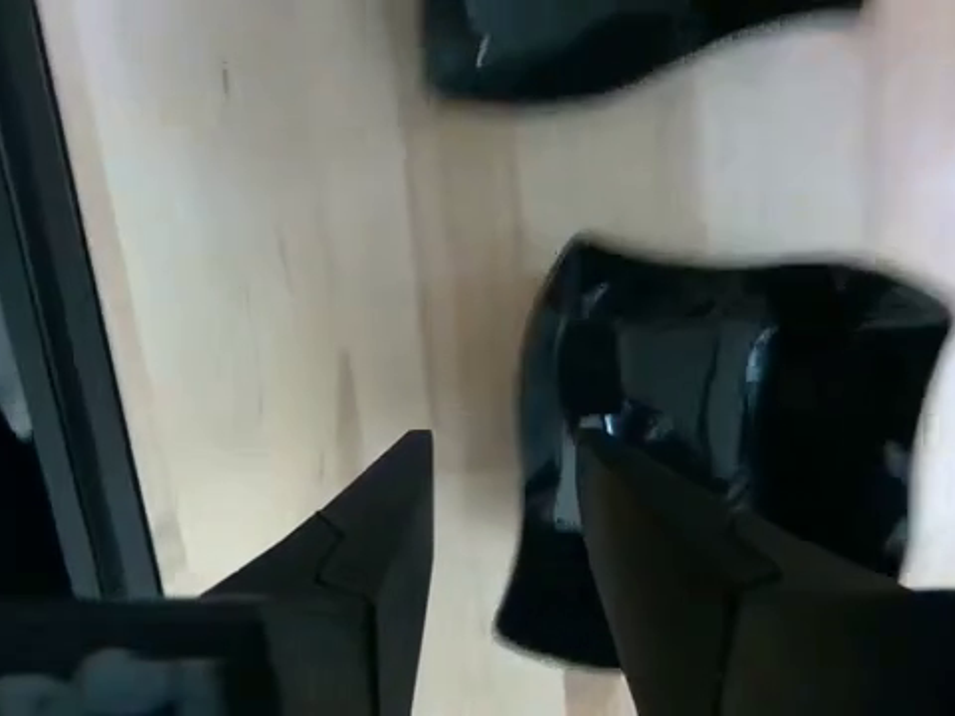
[request] The black frame rail seen at <46, 299> is on the left or the right of the end effector? Format: JSON
[reply] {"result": "left"}
[request] Relative to the hand, does the wavy-rimmed plate seen at <761, 400> fall on the left or right? Format: JSON
[reply] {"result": "right"}
[request] Does pointing the jaws straight at the black frame rail seen at <46, 299> require an upward or a downward shift in the gripper camera image? Format: JSON
[reply] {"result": "up"}
